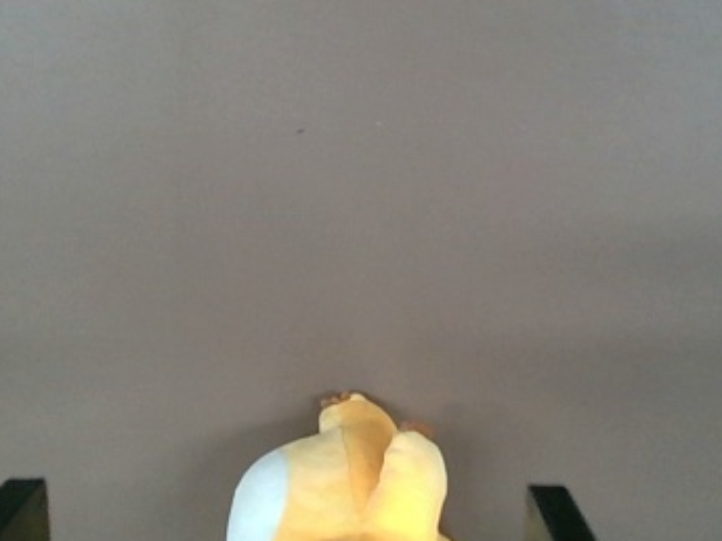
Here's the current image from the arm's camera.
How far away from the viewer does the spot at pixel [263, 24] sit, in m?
0.508 m
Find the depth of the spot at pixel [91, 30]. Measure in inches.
20.1 in
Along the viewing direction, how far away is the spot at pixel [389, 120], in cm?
52.0 cm
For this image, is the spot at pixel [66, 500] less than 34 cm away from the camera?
no
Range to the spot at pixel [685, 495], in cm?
57.5 cm
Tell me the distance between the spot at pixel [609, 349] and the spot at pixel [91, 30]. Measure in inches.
15.4 in
